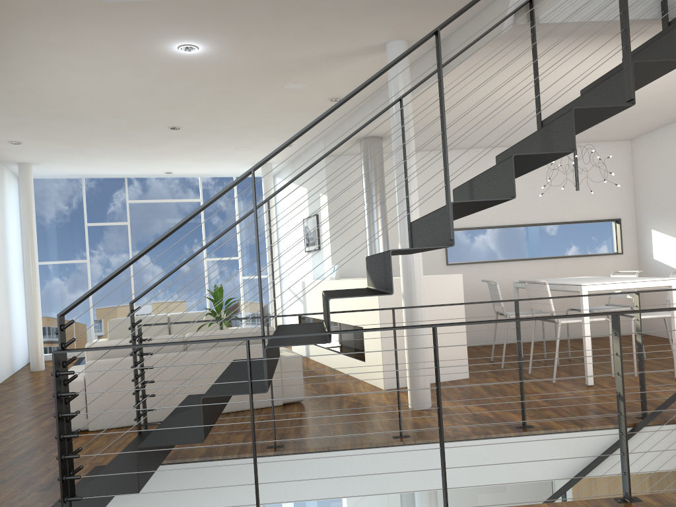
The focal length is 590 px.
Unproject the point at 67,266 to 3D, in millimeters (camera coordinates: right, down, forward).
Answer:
(-3617, -33, 7830)

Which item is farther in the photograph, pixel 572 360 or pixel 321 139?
pixel 321 139

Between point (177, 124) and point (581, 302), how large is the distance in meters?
3.85

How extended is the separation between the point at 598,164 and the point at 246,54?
4.49 meters

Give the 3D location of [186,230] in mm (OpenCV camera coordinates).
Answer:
(-2163, -544, 8355)

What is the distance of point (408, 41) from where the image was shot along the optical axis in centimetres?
385

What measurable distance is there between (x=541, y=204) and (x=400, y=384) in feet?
10.4

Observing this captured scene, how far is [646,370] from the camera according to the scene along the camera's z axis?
4.57m

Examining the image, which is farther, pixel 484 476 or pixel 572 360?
pixel 572 360

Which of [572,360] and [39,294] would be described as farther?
[39,294]

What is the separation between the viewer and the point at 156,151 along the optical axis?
21.6ft

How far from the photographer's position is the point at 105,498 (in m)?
2.47

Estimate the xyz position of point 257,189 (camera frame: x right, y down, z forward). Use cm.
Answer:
(-120, -118, 871)

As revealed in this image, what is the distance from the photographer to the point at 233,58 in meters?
3.94

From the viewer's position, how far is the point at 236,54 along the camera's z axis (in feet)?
12.7

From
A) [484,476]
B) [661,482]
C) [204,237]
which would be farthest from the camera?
[204,237]

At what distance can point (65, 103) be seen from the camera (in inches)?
184

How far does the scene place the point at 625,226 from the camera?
261 inches

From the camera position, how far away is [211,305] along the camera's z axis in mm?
8445

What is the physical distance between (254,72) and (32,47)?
4.68 ft

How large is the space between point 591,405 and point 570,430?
0.54 metres

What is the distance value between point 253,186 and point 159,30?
182 cm

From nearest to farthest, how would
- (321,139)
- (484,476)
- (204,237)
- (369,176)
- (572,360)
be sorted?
(484,476) → (572,360) → (369,176) → (321,139) → (204,237)
